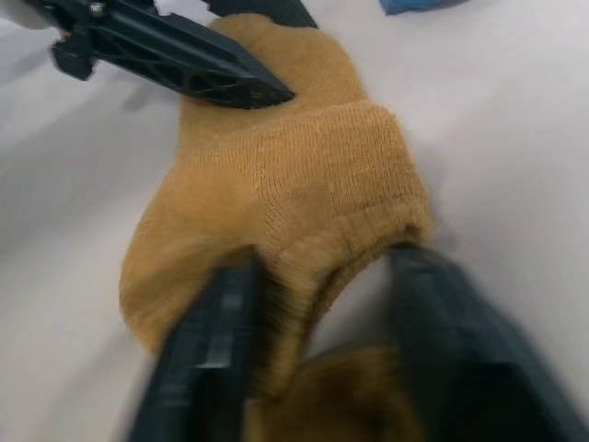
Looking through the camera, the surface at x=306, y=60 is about 14 cm away.
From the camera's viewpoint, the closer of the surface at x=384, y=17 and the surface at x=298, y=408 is the surface at x=298, y=408.
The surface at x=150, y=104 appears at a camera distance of 17 cm.
